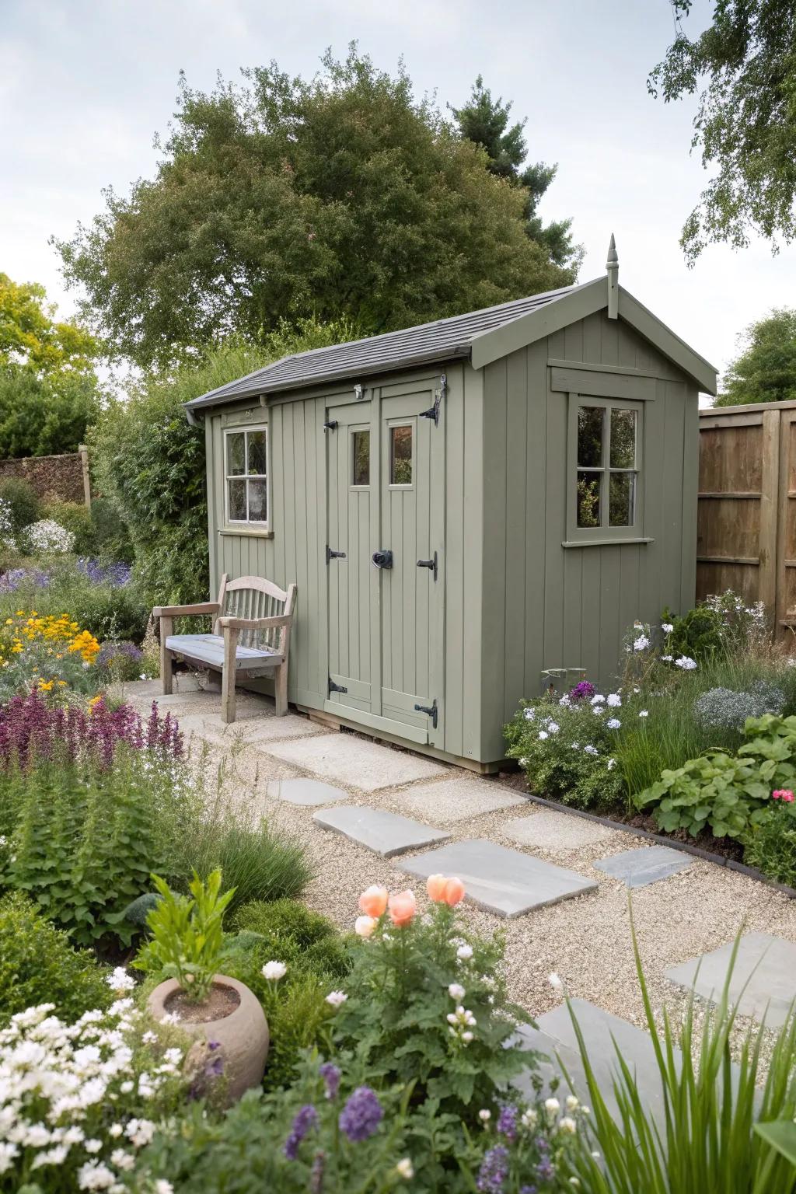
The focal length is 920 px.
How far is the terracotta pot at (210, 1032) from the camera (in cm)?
210.0
